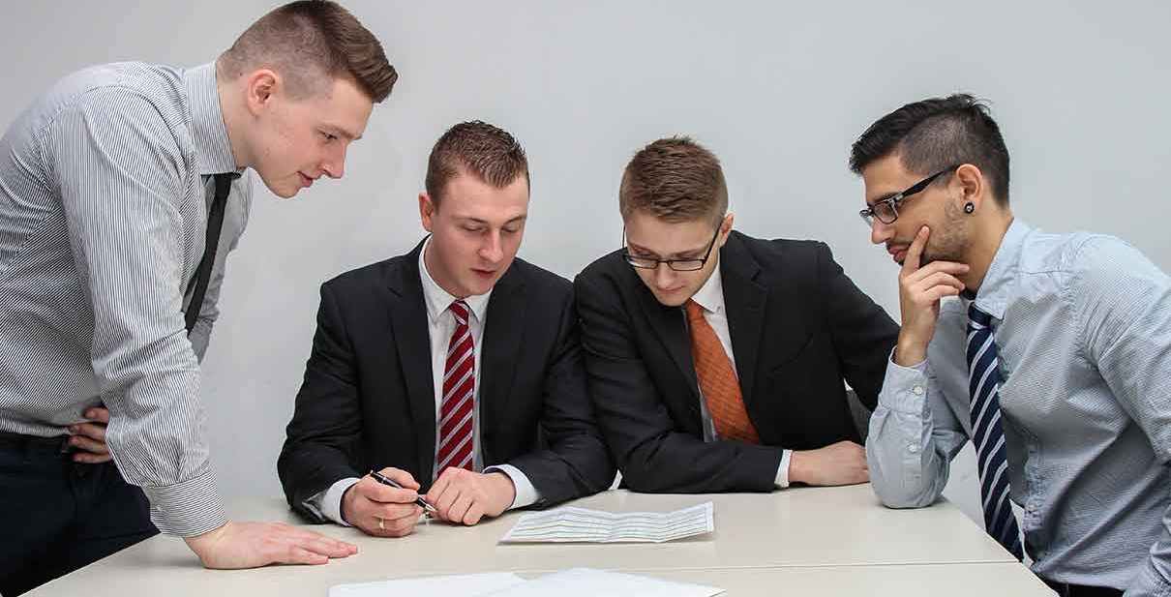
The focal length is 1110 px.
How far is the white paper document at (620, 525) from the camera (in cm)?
195.4
